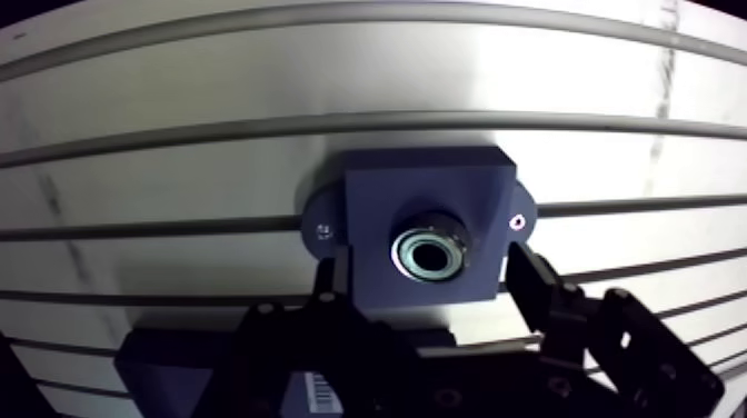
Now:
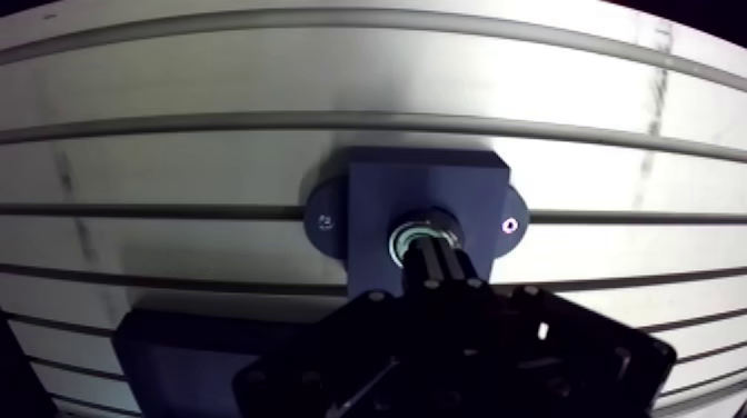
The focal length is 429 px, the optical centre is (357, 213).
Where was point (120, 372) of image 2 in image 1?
[124, 390]
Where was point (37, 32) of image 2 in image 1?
[10, 53]
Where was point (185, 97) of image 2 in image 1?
[167, 110]
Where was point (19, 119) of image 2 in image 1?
[0, 144]
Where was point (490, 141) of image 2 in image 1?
[493, 135]
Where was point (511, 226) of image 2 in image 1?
[519, 222]
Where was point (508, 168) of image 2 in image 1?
[514, 164]
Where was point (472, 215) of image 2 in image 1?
[479, 215]
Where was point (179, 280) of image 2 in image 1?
[178, 297]
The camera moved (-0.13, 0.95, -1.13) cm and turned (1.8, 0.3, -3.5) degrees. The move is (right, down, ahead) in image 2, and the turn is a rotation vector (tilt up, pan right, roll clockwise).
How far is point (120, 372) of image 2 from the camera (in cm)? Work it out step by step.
Match in image 1: (124, 390)
Lens distortion: too large to triangulate
Depth ≈ 28.3 cm
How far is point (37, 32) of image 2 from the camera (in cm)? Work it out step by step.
Match in image 1: (10, 53)
Lens distortion: too large to triangulate
Depth ≈ 17.1 cm
